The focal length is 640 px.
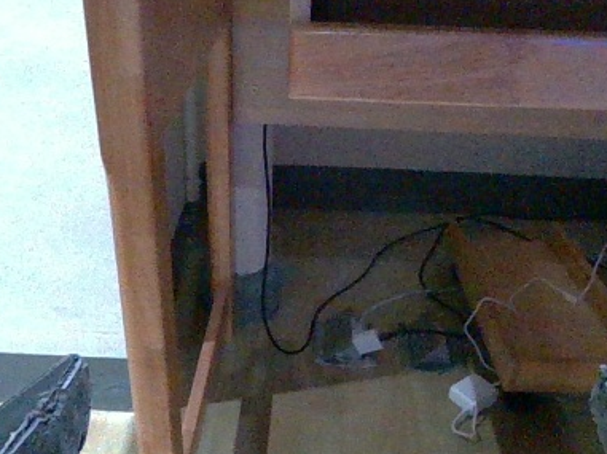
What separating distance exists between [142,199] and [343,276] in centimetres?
92.3

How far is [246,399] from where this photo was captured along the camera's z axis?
1042 millimetres

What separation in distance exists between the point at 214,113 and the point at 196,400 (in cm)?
41.6

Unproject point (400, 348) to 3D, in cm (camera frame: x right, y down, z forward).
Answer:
(17.9, 22.5, 117.6)

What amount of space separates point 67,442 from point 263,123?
2.940 ft

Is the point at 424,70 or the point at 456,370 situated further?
the point at 456,370

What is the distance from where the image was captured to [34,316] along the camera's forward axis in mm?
899

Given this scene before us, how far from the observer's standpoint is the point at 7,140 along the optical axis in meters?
0.76

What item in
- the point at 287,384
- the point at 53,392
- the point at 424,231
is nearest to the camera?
the point at 53,392

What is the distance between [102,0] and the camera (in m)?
0.41

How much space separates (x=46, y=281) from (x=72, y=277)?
3.8cm

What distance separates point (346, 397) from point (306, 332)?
0.18 metres

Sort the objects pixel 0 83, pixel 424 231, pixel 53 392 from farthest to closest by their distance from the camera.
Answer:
pixel 424 231 → pixel 0 83 → pixel 53 392

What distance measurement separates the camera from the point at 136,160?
0.47 meters

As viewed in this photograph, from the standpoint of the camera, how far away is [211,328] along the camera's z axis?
3.318ft

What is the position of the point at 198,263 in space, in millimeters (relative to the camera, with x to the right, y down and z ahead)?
(-189, 66, 1136)

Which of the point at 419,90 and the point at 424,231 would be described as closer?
the point at 419,90

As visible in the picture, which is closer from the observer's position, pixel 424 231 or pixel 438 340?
pixel 438 340

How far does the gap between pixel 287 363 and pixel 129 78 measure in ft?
2.53

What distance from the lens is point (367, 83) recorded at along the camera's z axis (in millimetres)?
410

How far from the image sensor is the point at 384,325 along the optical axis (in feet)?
4.04

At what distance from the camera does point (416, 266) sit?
142.5 centimetres

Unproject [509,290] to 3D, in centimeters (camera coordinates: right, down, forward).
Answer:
(38.2, 11.9, 118.9)
